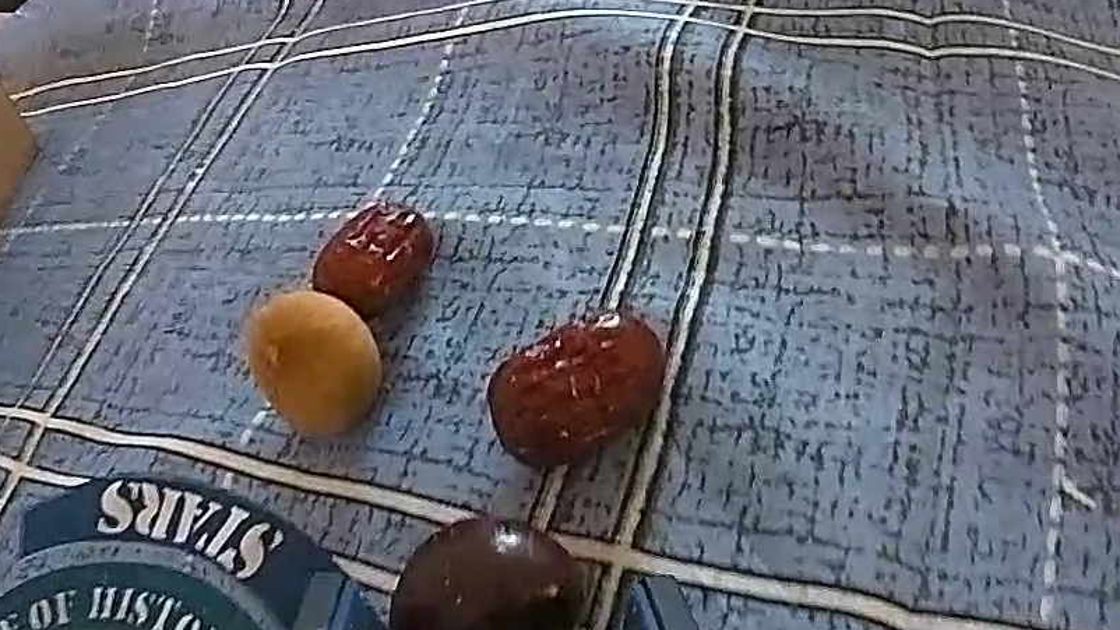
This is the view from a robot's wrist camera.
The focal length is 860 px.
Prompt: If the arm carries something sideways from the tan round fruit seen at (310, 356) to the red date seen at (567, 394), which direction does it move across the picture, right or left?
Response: Right.

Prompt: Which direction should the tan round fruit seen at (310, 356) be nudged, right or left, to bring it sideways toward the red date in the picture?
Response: Right.

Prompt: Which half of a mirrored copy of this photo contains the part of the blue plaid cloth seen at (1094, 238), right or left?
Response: Left.

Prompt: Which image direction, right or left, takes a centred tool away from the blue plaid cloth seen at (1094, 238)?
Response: Left.

